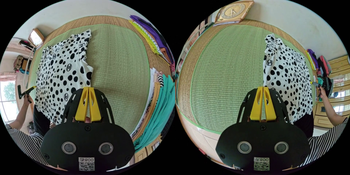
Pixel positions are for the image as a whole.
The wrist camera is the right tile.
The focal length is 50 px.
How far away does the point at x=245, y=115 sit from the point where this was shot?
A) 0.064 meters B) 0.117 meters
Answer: A
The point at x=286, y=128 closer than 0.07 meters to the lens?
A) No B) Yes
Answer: B
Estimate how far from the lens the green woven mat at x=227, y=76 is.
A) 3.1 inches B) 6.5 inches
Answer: B
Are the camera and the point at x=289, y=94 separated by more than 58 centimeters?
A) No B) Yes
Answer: A
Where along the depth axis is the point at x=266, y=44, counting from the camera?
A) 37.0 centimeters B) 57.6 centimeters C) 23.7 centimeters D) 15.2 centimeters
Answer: C
